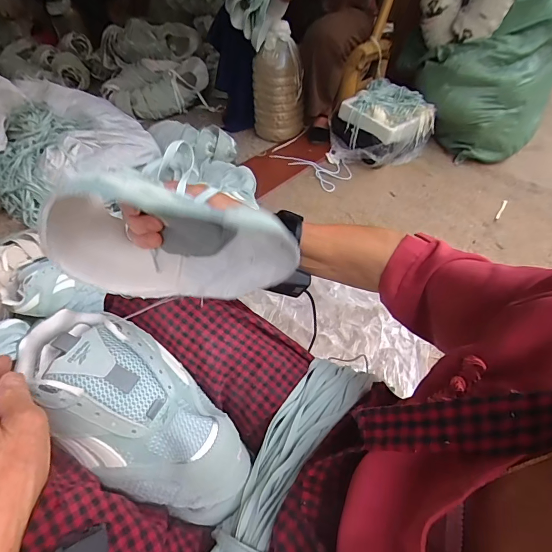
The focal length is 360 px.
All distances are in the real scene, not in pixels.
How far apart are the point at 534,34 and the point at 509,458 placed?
1708mm

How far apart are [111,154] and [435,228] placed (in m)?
1.092

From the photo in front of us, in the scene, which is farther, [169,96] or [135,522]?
[169,96]

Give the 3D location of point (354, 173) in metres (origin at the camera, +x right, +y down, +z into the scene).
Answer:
(0.303, -0.393, 1.402)

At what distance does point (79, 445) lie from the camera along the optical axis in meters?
0.307

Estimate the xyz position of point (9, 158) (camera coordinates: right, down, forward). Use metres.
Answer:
(-0.778, -0.342, 1.064)

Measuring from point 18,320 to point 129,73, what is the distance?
127.6 centimetres

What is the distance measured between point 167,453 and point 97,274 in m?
0.179

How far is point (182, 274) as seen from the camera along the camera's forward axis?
0.360m

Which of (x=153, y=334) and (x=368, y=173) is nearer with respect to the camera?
(x=153, y=334)

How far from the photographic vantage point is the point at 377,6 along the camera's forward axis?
1.423 metres

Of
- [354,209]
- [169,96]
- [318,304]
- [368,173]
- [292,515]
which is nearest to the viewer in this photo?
[292,515]

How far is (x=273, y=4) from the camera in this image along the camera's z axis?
4.017ft

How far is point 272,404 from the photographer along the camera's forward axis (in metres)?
0.389

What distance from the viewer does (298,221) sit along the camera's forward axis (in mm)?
397

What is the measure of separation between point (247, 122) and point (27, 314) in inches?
46.17

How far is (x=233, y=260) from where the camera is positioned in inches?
12.55

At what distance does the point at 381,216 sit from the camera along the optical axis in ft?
4.154

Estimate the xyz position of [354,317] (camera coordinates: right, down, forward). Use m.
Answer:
(0.202, 0.107, 0.932)

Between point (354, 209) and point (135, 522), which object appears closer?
point (135, 522)

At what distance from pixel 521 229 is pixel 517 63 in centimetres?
63.3

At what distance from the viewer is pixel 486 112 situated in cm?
142.4

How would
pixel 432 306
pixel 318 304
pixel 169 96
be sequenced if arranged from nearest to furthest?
pixel 432 306 < pixel 318 304 < pixel 169 96
